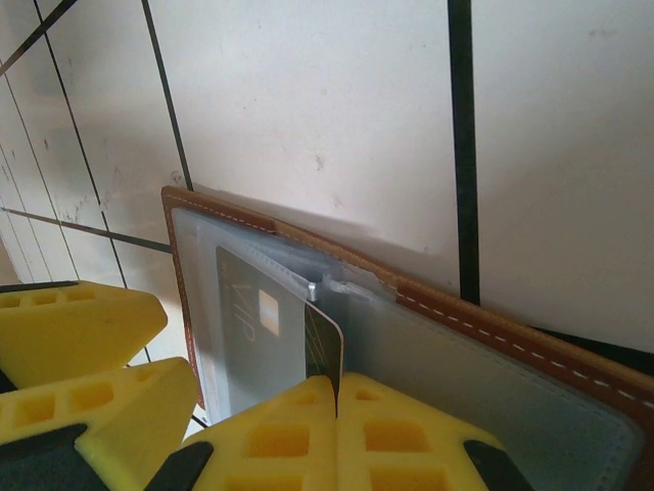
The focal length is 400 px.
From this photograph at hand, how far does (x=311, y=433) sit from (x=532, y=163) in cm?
5.7

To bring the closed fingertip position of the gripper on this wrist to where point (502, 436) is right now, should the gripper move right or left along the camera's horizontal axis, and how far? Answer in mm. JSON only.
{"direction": "right", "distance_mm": 31}

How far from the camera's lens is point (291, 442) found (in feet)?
0.234

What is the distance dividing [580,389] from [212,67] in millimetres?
112

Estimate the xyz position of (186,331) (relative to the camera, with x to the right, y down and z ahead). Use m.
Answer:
(-0.058, 0.034, 0.167)

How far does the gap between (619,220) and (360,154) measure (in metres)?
0.048

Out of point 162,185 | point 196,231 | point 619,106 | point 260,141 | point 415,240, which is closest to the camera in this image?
point 619,106

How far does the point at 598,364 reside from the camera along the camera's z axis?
0.205 feet

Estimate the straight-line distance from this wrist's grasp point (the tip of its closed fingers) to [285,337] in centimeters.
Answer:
2.2

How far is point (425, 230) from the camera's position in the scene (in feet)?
0.265

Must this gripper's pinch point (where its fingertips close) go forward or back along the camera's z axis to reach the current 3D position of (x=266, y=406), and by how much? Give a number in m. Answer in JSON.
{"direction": "back", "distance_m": 0.018}

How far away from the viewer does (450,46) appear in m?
0.066

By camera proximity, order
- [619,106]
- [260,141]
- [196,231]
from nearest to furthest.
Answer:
[619,106], [260,141], [196,231]

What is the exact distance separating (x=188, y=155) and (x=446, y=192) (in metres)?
0.092

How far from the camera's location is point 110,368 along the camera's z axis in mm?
161

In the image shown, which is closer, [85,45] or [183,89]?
[183,89]

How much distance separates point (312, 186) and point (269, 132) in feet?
0.061

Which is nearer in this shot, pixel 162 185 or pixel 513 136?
pixel 513 136

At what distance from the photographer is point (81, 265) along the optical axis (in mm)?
278

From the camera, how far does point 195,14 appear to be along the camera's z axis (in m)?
0.108

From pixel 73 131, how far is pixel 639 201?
0.763 feet

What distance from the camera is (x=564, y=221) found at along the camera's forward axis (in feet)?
0.206

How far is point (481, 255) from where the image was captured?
2.92 inches

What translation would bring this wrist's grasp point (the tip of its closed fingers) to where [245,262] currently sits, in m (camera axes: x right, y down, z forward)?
(-0.025, -0.031, 0.020)

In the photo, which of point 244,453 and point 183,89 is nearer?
point 244,453

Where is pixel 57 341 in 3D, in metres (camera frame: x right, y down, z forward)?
(-0.099, 0.034, 0.148)

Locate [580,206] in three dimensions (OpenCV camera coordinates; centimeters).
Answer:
(3.9, -0.7, 6.1)
